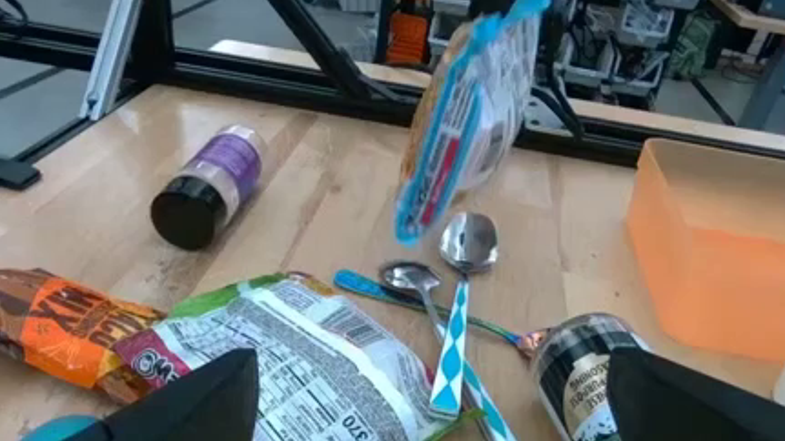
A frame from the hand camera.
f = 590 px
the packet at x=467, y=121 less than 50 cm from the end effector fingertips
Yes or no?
yes
